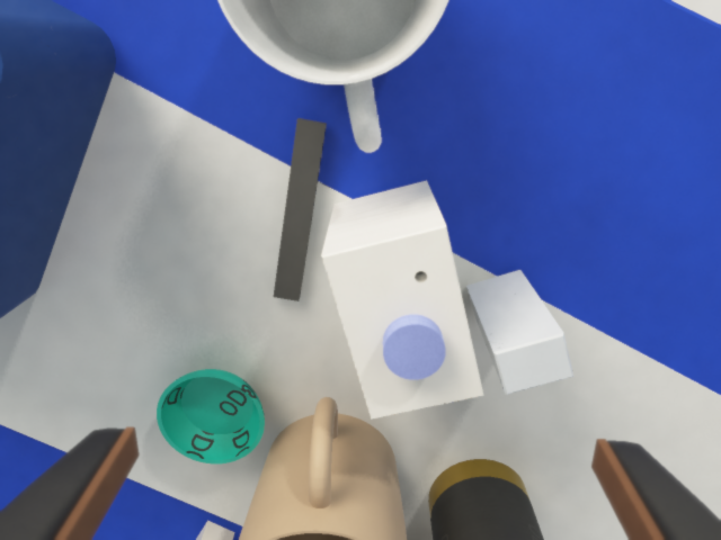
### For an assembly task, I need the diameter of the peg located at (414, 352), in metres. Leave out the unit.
0.023

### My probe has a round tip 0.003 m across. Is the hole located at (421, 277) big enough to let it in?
yes

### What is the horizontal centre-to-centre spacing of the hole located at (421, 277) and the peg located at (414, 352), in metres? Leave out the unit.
0.027

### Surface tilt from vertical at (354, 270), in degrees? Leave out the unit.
90

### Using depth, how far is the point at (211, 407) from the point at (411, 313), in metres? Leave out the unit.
0.157

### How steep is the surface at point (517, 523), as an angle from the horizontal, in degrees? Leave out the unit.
90

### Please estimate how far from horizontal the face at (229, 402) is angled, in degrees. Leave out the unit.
0

